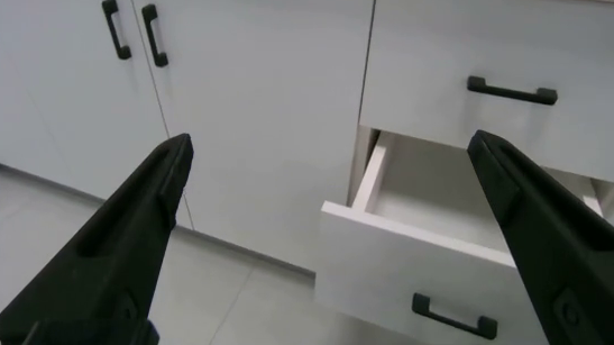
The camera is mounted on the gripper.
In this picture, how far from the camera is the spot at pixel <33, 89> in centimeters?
79.9 cm
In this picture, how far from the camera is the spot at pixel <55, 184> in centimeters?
112.4 cm
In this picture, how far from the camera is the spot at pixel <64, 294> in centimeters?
6.8 cm
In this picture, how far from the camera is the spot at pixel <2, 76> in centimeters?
81.4 cm
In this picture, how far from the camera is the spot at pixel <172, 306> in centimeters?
88.2 cm
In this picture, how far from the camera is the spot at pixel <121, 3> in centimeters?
58.2 cm
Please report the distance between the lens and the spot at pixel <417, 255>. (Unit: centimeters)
42.3 cm
